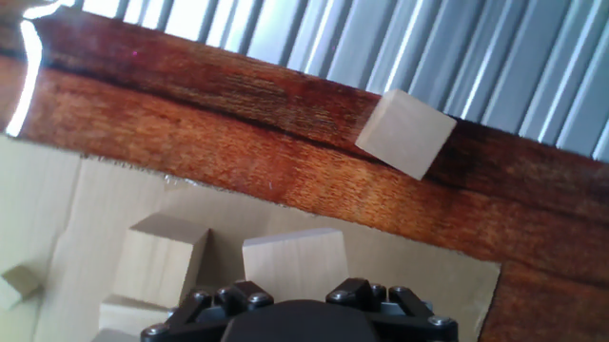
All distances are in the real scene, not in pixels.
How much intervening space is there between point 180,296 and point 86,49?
0.817 feet

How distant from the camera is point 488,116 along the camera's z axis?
42.4 cm

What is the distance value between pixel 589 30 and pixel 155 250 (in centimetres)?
45.2

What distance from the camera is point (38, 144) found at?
420mm

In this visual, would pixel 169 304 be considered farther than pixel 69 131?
No

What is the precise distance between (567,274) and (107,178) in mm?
474

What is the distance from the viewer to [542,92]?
0.421 metres

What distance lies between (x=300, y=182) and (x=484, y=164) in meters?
0.184

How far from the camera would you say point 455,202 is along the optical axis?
43.3 cm

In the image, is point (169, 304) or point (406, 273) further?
point (406, 273)

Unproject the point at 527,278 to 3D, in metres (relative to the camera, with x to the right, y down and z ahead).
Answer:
(0.225, 0.115, 0.443)

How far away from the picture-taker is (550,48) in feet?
1.365

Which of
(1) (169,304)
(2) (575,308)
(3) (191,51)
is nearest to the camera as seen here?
(1) (169,304)

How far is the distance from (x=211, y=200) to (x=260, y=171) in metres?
0.056

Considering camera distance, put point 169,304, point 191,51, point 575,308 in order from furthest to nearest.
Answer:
point 575,308 > point 191,51 > point 169,304

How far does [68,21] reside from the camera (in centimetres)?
40.8

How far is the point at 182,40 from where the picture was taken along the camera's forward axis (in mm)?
411

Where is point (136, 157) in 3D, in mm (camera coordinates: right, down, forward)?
(-169, -10, 425)

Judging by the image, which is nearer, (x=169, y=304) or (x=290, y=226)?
(x=169, y=304)

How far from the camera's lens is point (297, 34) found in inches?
16.26

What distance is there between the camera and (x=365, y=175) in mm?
429

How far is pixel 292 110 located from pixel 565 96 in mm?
267

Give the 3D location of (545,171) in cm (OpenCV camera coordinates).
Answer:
(23.7, 0.4, 42.9)
